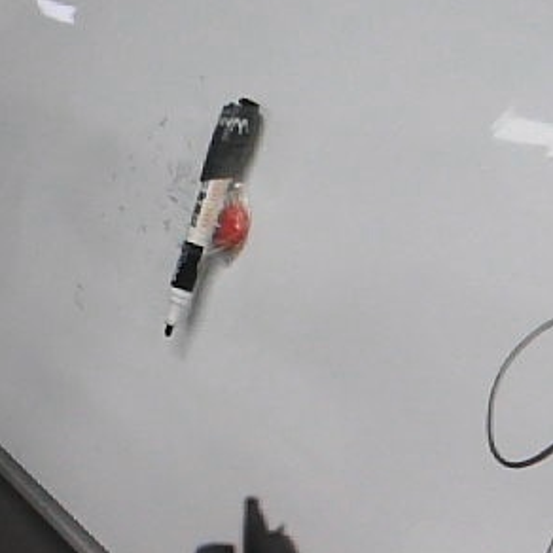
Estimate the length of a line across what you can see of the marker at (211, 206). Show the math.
Real span ≈ 14.7 cm
Edges: (168, 337), (247, 99)
Span in the image = √((247 − 168)² + (337 − 99)²) = 251 px
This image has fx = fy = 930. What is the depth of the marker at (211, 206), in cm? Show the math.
Depth = focal length × real span ÷ span in the image = 930 × 14.7 ÷ 251 = 54.5 cm
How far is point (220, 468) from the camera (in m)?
0.555
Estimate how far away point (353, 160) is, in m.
0.477
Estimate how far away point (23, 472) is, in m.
0.722
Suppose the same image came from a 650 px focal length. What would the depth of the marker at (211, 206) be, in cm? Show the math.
Depth = focal length × real span ÷ span in the image = 650 × 14.7 ÷ 251 = 38.1 cm
